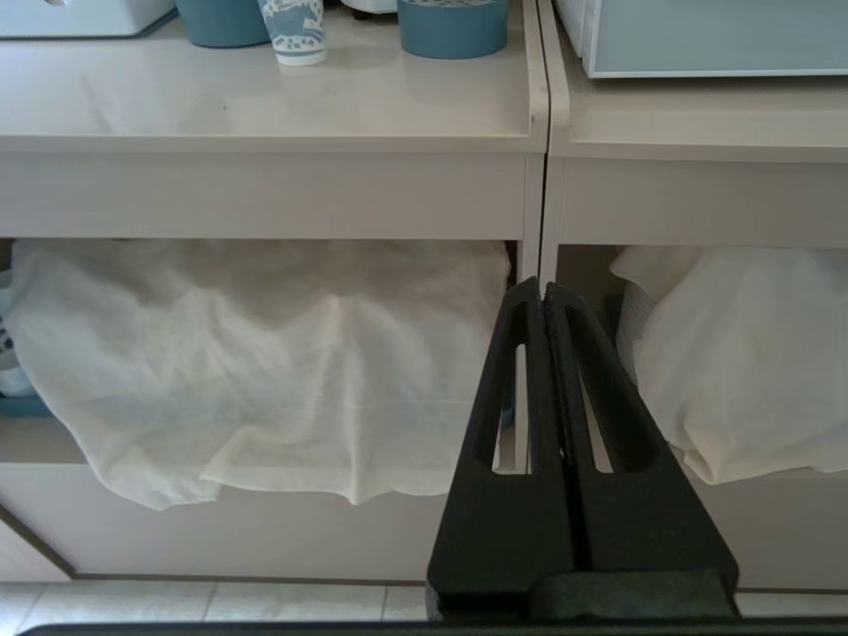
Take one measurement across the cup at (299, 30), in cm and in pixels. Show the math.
Real size: about 5.3 cm
Edges: (269, 33), (323, 29)
Size in the image = sqrt((323 - 269)^2 + (33 - 29)^2) = 54 px
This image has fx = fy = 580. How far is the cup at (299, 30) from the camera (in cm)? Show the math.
Depth = focal length * real size / size in the image = 580 * 5.3 / 54 = 56.9 cm
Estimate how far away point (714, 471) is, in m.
0.77
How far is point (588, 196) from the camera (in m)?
0.49
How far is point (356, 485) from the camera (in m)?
0.78
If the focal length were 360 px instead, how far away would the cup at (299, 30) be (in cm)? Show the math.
Depth = focal length * real size / size in the image = 360 * 5.3 / 54 = 35.3 cm
